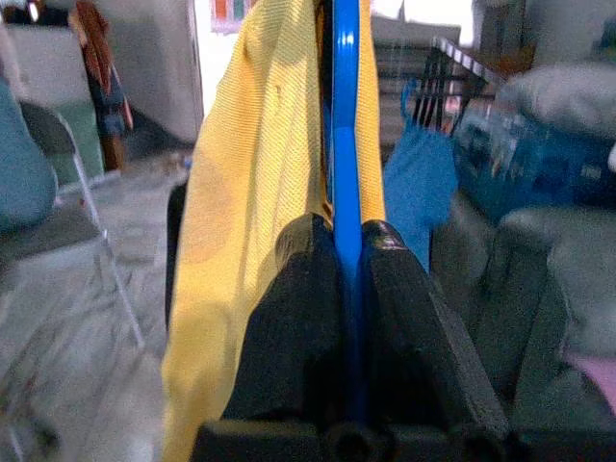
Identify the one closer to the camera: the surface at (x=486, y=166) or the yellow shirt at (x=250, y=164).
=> yellow shirt at (x=250, y=164)
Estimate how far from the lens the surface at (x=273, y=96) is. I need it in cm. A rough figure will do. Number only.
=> 13
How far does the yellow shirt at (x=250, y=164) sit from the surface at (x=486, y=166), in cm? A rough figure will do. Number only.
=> 111
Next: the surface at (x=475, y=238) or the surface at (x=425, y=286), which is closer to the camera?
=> surface at (x=425, y=286)
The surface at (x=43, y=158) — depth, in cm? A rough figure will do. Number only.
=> 108
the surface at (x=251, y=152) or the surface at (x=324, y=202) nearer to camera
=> surface at (x=324, y=202)
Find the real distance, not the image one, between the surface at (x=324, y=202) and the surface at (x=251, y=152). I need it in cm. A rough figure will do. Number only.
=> 4
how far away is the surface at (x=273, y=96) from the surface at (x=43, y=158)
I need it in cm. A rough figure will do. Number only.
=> 121
